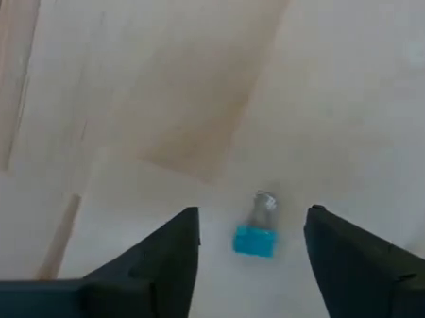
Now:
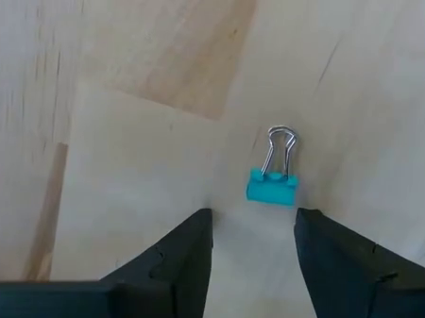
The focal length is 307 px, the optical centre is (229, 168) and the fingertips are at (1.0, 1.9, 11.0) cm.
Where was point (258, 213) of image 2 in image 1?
[242, 263]
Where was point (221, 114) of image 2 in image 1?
[214, 178]
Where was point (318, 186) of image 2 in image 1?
[293, 242]
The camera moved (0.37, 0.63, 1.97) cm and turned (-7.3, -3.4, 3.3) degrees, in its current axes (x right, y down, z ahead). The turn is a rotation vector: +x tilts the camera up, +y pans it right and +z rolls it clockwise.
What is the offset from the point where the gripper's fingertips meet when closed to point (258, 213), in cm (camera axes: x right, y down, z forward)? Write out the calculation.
Match in image 1: (242, 263)
Lens distortion: small
Corrected for the turn = (242, 263) rotated by (7.3, 3.4, -3.3) degrees = (264, 221)
Parallax in y = 221 − 213 = 8 px, too small to triangulate
Depth by eye ≈ 10.8 cm
Right of the camera = (x − centre x) × depth / focal length = (258 − 229) × 10.8 / 307 = 1.0 cm
Down from the camera = (y − centre y) × depth / focal length = (213 − 168) × 10.8 / 307 = 1.6 cm
Offset = (right, down, depth) − fingertips = (1.0, 1.6, 10.8) − (1.0, 1.9, 11.0) = (0.0, -0.3, -0.2) cm
Would closing now pinch that exact spot? yes
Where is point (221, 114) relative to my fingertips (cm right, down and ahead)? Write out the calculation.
Match in image 1: (214, 178)
Lens distortion: small
Corrected for the turn = (214, 178) rotated by (7.3, 3.4, -3.3) degrees = (232, 139)
Parallax in y = 139 − 114 = 25 px
Pixels from centre = 139 − 168 = -29 px
Depth = (focal length × move down − pixels from centre × move ahead) / parallax = (307 × 0.63 − (-29) × 1.97) / 25 = (193.41 − (-57.13)) / 25 = 250.54 / 25 = 10.0 cm
Right of the camera = (x − centre x) × depth / focal length = (221 − 229) × 10.0 / 307 = -0.3 cm
Down from the camera = (y − centre y) × depth / focal length = (114 − 168) × 10.0 / 307 = -1.8 cm
Offset = (right, down, depth) − fingertips = (-0.3, -1.8, 10.0) − (1.0, 1.9, 11.0) = (-1.3, -3.7, -1.0) cm
Would closing now pinch that exact spot? no
